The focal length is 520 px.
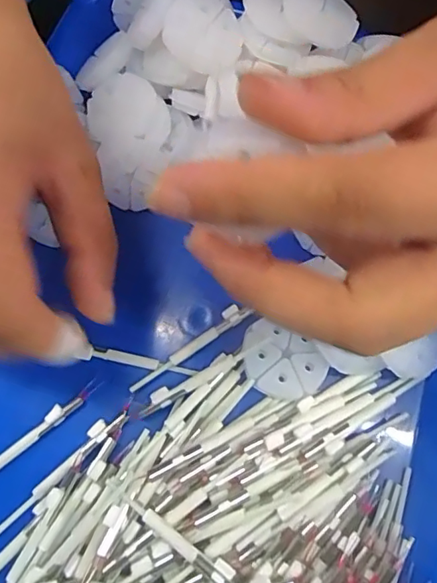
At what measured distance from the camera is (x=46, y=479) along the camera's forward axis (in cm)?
23.2

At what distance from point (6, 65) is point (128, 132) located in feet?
0.252

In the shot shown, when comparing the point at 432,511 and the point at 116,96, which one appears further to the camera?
the point at 116,96

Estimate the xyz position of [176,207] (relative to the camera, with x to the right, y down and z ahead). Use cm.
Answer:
(-1.1, -2.2, 13.2)

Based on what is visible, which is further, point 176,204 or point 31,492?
point 31,492

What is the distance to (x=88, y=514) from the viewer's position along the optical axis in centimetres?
22.5

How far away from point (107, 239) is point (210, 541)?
0.122m

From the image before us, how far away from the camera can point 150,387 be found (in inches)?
9.45

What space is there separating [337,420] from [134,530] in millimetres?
92

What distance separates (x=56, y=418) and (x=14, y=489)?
3.2 centimetres

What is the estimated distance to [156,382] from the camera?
0.240 m

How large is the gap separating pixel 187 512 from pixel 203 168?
143mm

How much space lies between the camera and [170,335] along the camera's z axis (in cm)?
24.8

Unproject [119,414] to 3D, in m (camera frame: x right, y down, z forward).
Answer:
(-0.044, 0.053, 0.238)

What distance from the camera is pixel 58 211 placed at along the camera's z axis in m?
0.190

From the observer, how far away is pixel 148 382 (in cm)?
24.0

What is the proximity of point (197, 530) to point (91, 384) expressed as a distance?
75 millimetres

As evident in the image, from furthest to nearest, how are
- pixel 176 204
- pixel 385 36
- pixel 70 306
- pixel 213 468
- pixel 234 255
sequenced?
pixel 385 36 → pixel 213 468 → pixel 70 306 → pixel 234 255 → pixel 176 204

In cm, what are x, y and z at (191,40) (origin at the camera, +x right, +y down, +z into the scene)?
(-1.3, -11.7, 23.1)

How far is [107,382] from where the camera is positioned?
24.1 centimetres

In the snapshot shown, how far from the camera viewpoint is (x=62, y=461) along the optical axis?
234mm

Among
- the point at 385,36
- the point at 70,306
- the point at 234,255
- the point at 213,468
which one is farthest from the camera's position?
the point at 385,36

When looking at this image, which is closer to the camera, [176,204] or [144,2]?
[176,204]
